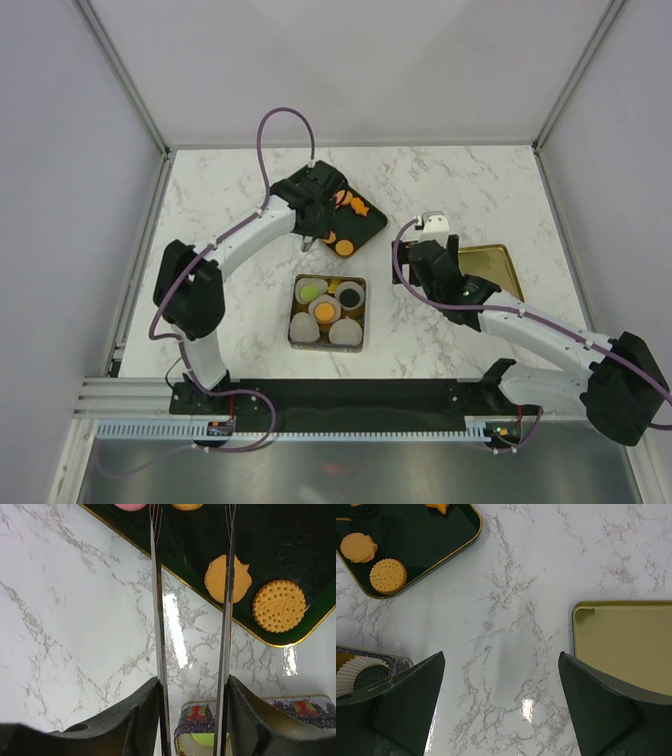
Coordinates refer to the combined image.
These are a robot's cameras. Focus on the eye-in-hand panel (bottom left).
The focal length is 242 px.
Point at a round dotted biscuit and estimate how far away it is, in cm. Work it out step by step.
Pixel: (279, 606)
Edge pixels: (260, 625), (298, 587)
Apparent size = sqrt((298 - 260)**2 + (625 - 587)**2) = 54 px
True size ~ 4.7 cm
Depth = focal length * true size / apparent size = 242 * 4.7 / 54 = 21.1 cm
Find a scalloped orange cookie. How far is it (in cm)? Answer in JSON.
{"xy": [242, 580], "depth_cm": 21.2}
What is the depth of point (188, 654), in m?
0.262
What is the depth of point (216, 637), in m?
0.253
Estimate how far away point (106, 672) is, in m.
0.280
